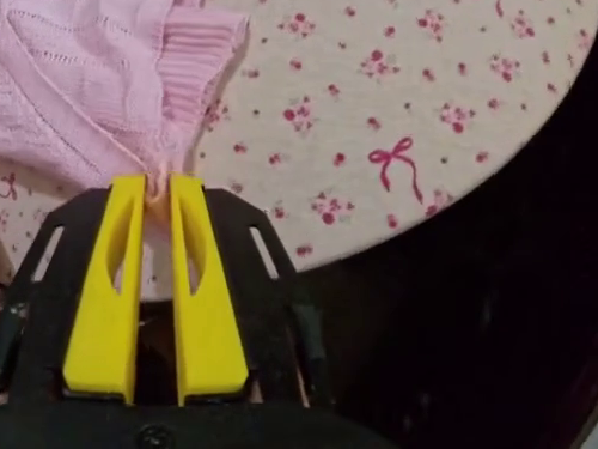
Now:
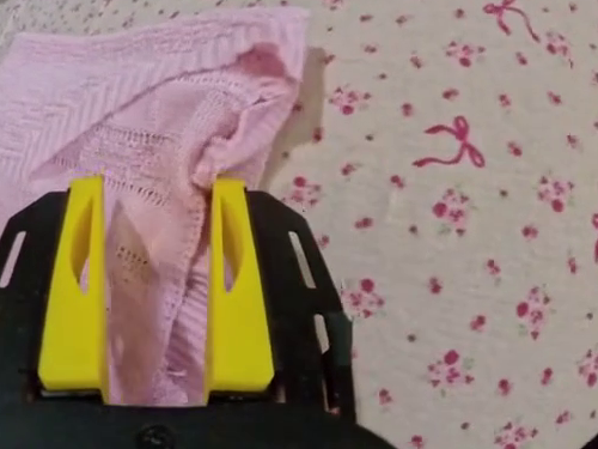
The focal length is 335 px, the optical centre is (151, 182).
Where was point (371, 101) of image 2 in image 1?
out of view
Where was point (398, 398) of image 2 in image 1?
[345, 89]
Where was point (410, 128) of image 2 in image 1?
out of view
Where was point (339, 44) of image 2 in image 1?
out of view
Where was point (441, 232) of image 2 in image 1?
out of view
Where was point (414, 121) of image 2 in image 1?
out of view
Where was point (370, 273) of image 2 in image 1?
[300, 11]
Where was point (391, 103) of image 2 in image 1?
out of view
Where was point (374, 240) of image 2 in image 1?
out of view
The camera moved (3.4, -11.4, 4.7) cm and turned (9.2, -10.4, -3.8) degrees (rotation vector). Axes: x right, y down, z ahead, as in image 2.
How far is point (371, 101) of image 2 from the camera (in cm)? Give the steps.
Same point in image 1: out of view, so can't triangulate
Estimated depth: about 15.2 cm
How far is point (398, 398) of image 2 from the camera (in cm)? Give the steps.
Same point in image 1: (345, 89)
Lens distortion: too large to triangulate
Estimated depth: about 10.5 cm
